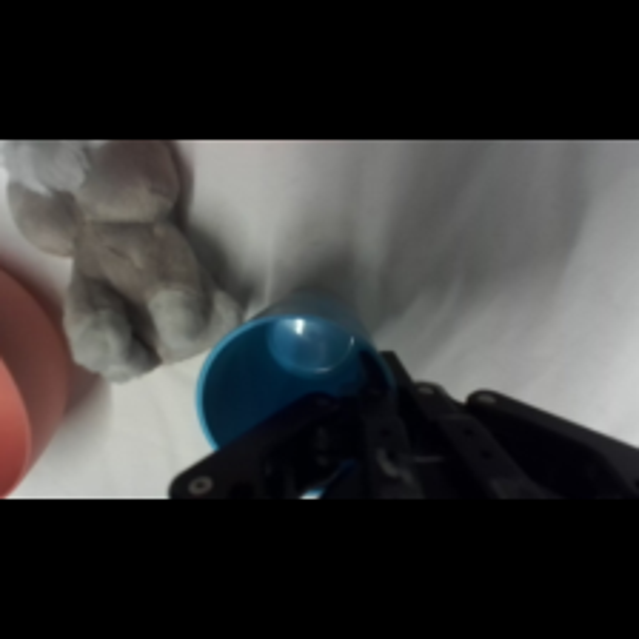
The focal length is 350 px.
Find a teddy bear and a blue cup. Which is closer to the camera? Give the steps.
Teddy bear: at (138, 298), depth: about 14.9 cm
Blue cup: at (303, 343), depth: about 19.6 cm
Depths: 14.9 < 19.6
Closer to the camera: teddy bear
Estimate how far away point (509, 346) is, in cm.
19.9
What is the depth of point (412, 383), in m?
0.121
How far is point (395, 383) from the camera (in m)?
0.123
